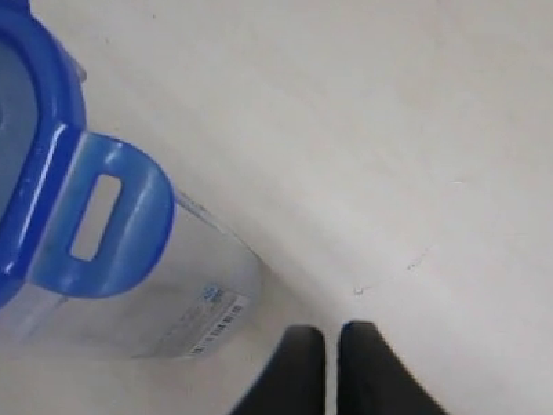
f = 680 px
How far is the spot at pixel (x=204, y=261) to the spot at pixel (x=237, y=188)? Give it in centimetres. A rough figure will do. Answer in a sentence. As the crow flies, the spot at pixel (x=204, y=261) to the spot at pixel (x=237, y=188) is 10 centimetres.
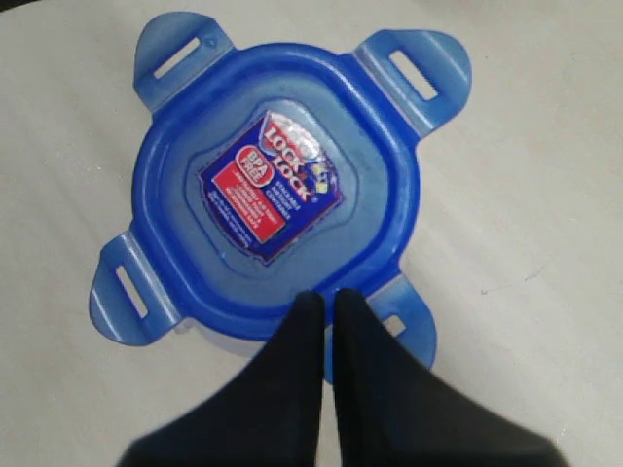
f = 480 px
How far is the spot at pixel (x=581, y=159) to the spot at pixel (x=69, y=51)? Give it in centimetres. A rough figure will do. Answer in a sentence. As the crow flies, the spot at pixel (x=581, y=159) to the spot at pixel (x=69, y=51) is 40 centimetres.
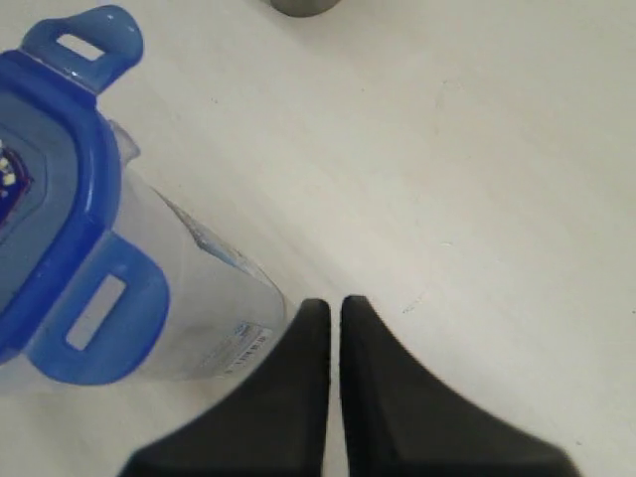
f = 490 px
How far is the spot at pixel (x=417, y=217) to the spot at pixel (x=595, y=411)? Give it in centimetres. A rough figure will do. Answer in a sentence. As the crow flies, the spot at pixel (x=417, y=217) to the spot at pixel (x=595, y=411) is 13 centimetres.
